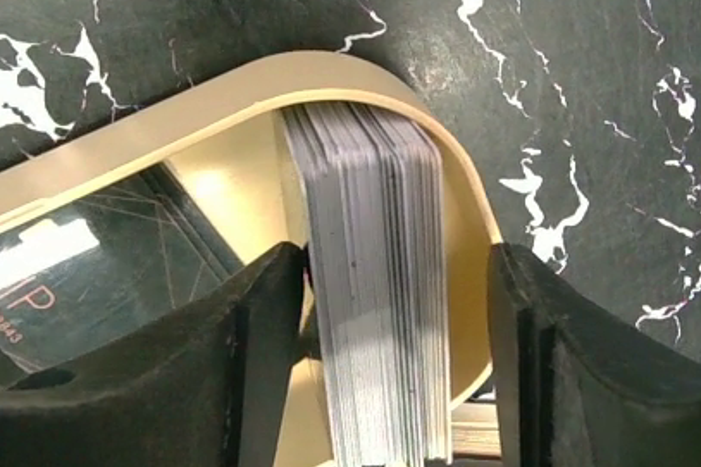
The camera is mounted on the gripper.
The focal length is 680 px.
Verify: TCP axis passes within 2 centimetres of the tan curved stand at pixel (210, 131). (Y/N)

N

Robot, how far forward along the tool axis is the tan curved stand from your fingertips, in centimeters?

1.8 centimetres

